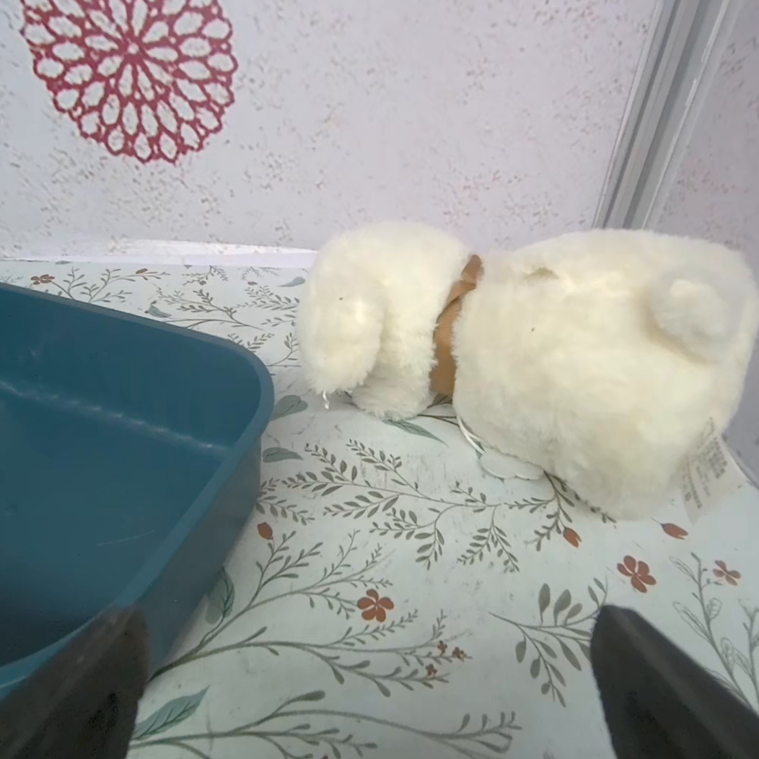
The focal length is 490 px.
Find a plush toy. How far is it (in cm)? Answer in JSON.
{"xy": [584, 340], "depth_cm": 19.5}
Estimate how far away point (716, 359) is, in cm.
17.6
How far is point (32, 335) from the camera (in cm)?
28.8
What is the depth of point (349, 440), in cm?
29.4
